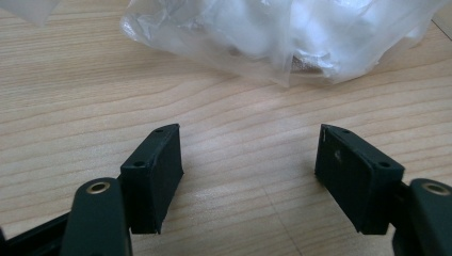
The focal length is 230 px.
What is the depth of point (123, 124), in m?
0.120
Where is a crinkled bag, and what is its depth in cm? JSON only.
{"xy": [286, 41], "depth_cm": 10.9}
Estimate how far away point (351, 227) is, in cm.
9.6
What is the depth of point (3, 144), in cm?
11.3
